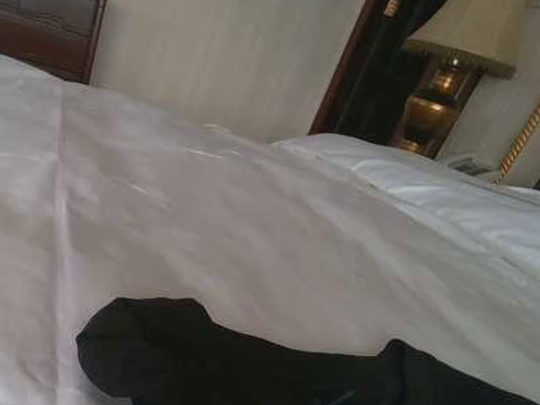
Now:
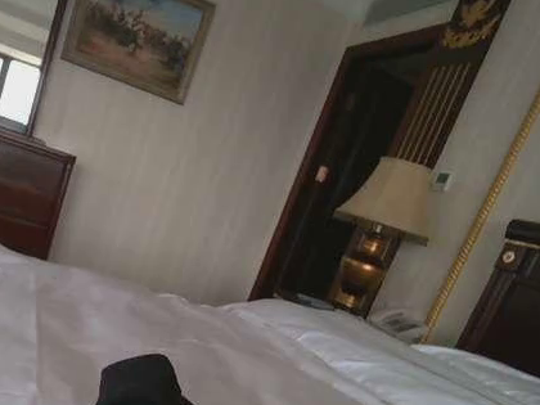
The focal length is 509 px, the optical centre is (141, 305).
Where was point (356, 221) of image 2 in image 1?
[430, 51]
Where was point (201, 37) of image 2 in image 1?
out of view
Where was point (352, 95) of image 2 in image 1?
out of view
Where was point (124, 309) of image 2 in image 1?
[160, 122]
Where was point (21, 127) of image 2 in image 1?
out of view
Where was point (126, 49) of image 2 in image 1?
out of view
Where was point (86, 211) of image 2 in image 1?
[123, 61]
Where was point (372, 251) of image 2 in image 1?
[445, 88]
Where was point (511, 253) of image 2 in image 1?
out of view
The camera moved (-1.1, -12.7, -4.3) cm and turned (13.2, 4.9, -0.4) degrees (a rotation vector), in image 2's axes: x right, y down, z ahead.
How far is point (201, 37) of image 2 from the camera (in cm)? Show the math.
Match in image 1: out of view, so can't triangulate
Estimated depth ≈ 311.4 cm
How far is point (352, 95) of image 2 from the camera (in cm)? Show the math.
Match in image 1: out of view, so can't triangulate
Estimated depth ≈ 331.7 cm
